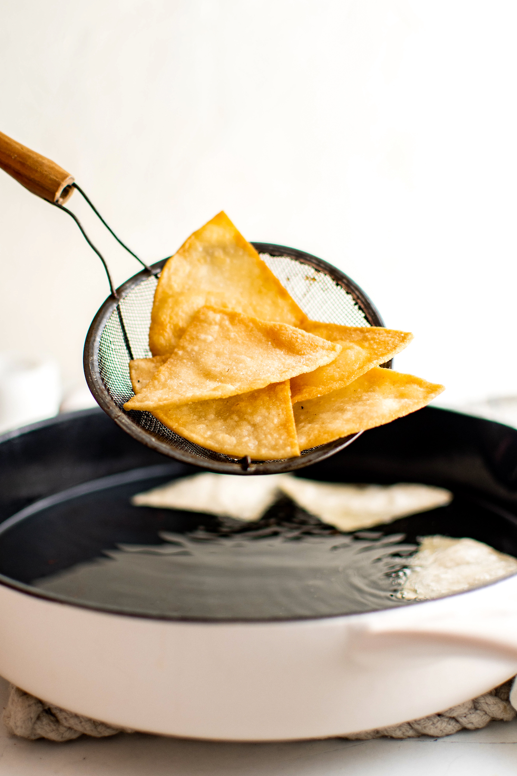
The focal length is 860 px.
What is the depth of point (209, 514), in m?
0.49
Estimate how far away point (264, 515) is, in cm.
49.2
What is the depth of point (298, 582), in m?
0.41
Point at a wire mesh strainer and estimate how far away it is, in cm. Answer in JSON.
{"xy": [135, 322], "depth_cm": 46.2}
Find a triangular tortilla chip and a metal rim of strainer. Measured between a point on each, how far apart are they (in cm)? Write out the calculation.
Triangular tortilla chip: pixel (231, 360), depth ≈ 38.5 cm
Metal rim of strainer: pixel (191, 456), depth ≈ 36.7 cm
Difference in the image plane ≈ 4.5 cm
Depth difference = 38.5 − 36.7 = 1.8 cm
Straight-line distance = √(difference in the image plane² + depth difference²) = √(4.5² + 1.8²) = 4.8 cm
